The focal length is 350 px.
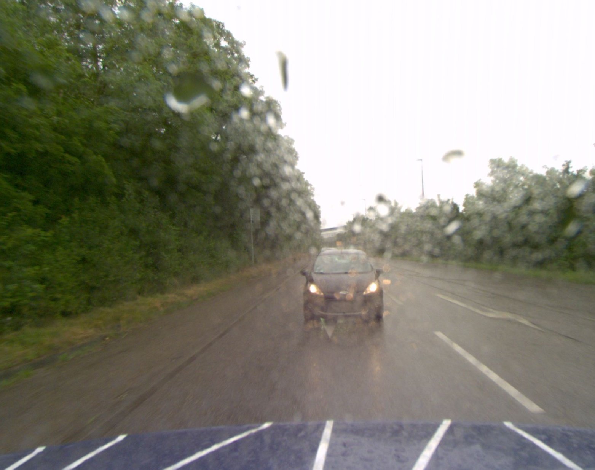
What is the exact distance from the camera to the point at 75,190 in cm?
1064

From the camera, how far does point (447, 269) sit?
20534 mm

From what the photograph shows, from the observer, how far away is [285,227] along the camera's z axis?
1295 inches

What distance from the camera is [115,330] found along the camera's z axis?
25.8 ft

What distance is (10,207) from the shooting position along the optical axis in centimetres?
692

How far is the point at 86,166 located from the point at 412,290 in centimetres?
1045

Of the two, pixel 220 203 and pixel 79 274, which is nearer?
pixel 79 274

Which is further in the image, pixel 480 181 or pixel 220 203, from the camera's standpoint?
pixel 480 181

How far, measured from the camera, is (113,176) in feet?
36.6

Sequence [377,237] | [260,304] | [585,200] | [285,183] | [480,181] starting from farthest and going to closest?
[377,237], [285,183], [480,181], [585,200], [260,304]

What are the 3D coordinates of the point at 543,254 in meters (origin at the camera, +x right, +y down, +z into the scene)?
(12.93, 1.01, 16.89)

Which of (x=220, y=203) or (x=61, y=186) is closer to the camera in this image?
(x=61, y=186)

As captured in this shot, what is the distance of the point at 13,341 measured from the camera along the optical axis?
247 inches

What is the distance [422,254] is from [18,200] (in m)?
32.0

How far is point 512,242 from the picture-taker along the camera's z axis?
17.9 meters

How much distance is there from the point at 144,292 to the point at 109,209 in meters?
2.58

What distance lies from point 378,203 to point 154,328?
61.0m

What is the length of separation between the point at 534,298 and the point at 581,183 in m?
11.7

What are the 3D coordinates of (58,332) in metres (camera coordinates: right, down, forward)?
(-4.44, 1.84, 6.96)

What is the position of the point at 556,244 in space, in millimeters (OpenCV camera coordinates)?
(15118, 544, 18671)

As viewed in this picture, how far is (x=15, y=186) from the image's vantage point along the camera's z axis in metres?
8.17

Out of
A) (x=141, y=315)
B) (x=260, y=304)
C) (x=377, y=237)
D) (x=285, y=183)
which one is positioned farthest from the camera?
(x=377, y=237)

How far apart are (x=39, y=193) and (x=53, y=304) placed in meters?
3.13
